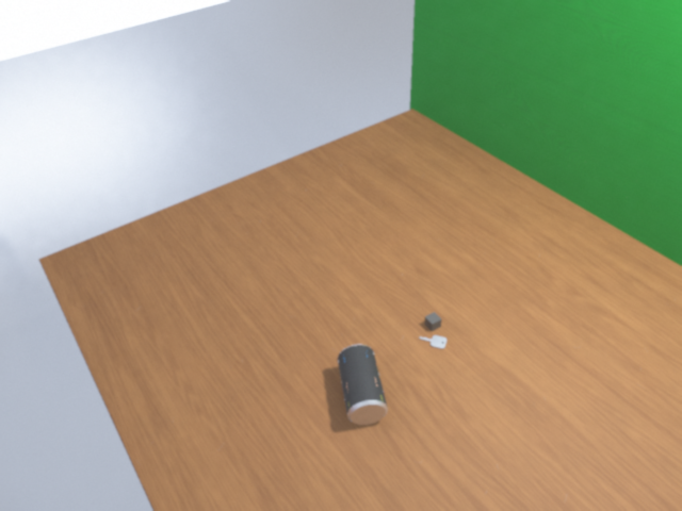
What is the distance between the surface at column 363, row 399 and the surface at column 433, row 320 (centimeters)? 24 cm
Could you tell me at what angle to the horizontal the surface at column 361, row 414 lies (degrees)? 90 deg
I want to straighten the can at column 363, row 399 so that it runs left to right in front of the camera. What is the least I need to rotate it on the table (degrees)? 81 deg
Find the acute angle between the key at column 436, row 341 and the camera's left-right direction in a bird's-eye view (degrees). 20 deg
